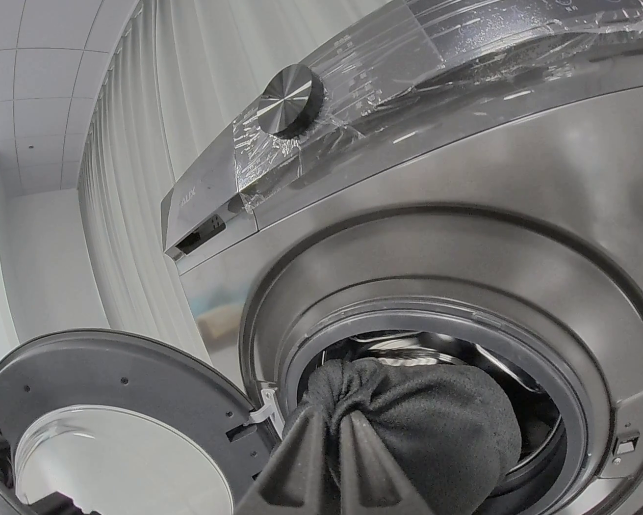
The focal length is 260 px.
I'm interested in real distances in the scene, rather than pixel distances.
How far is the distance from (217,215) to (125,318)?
272.1cm

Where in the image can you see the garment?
(424, 426)

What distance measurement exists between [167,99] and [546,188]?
1.432 meters

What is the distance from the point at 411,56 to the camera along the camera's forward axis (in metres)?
0.132

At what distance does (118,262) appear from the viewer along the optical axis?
188.4 cm

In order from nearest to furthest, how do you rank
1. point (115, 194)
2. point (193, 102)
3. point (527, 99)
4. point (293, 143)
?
point (527, 99) → point (293, 143) → point (193, 102) → point (115, 194)

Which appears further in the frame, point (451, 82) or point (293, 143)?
point (293, 143)

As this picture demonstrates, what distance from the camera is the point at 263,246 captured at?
0.240 m

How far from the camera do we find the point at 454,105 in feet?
0.423

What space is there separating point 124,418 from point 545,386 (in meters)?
0.403

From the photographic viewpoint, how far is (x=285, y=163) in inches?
7.81

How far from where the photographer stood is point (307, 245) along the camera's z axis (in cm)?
21.8

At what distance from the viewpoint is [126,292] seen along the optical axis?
1896 millimetres

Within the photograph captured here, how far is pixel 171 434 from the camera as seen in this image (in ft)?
0.758

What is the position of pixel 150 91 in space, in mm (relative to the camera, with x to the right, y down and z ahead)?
(-946, -936, 1107)

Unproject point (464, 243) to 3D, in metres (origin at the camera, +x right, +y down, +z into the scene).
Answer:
(0.092, -0.010, 0.151)

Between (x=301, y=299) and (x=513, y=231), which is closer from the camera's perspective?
(x=513, y=231)

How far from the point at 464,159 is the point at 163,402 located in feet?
1.203
